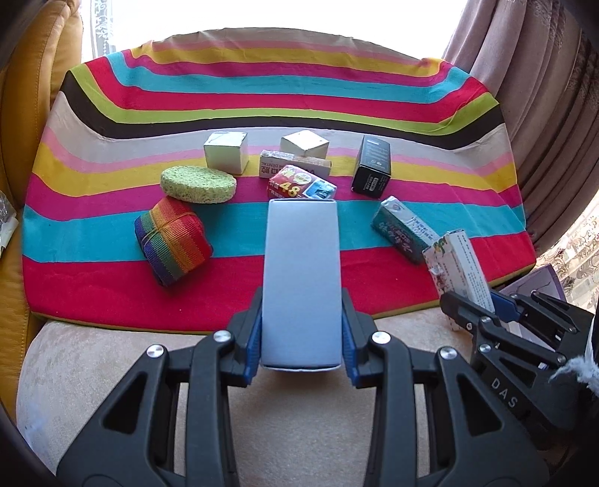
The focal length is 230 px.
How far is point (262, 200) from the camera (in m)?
0.237
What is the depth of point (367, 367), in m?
0.068
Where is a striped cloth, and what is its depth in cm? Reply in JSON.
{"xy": [262, 112], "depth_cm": 37.0}
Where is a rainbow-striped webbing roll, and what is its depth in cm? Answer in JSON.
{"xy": [173, 240], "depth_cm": 15.8}
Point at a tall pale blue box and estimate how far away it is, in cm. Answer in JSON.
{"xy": [301, 277], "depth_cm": 10.2}
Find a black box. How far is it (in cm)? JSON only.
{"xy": [371, 166], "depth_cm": 23.7}
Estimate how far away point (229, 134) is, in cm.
23.9
